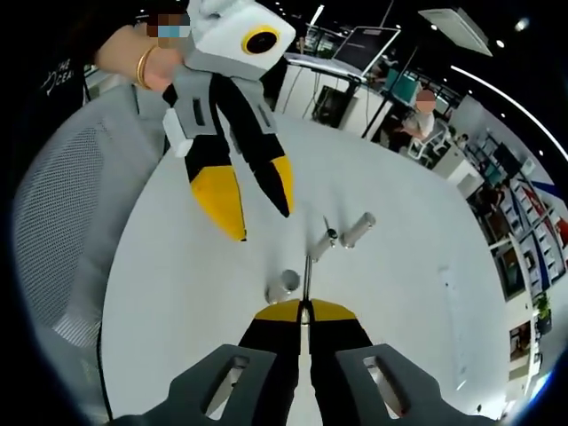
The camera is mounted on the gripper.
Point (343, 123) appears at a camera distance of 192.0 cm.
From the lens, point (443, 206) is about 49.5 cm away.
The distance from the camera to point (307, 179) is 33.7 cm.
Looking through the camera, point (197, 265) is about 19.3 cm away.
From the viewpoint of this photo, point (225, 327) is 16.4 cm away.
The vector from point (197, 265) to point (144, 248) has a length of 7.9 cm.
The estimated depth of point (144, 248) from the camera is 17.8 cm.
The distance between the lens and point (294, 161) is 35.8 cm.
